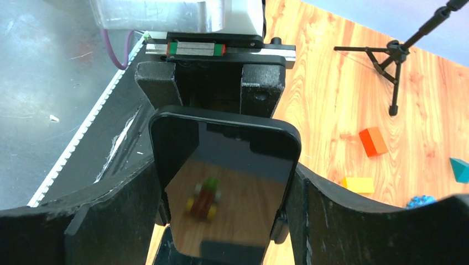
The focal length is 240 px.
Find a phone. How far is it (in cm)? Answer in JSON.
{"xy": [227, 154], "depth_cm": 10.7}
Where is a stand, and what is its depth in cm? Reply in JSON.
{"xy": [396, 49], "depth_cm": 46.1}
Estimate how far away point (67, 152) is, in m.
0.348
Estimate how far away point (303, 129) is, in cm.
43.8
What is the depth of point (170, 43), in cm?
12.3
